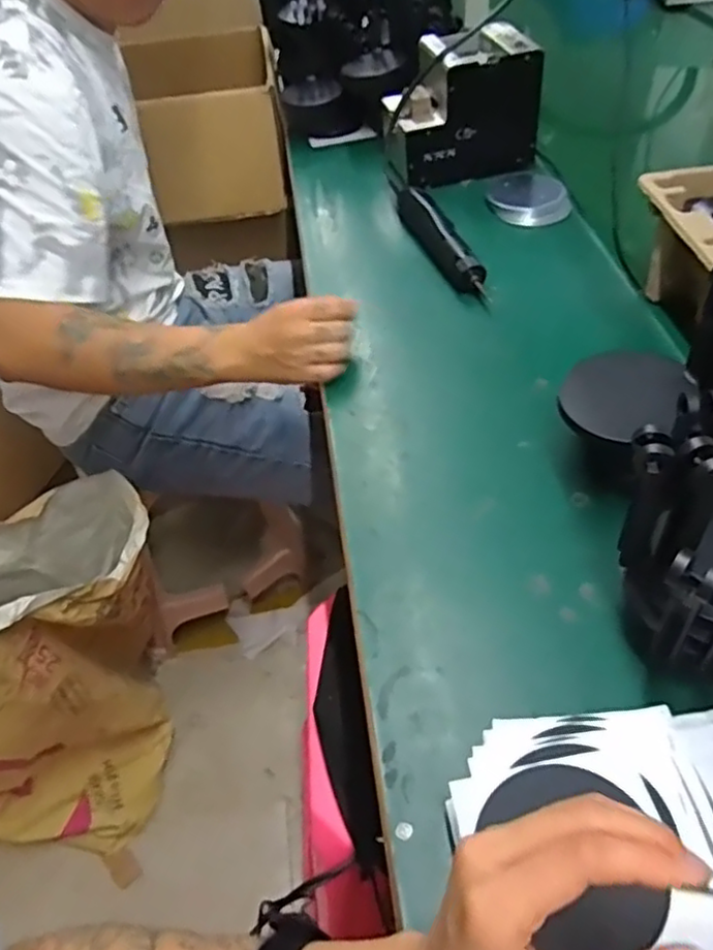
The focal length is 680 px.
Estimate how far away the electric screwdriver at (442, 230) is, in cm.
80.2
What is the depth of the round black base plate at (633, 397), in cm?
52.2
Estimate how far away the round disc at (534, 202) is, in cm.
86.4
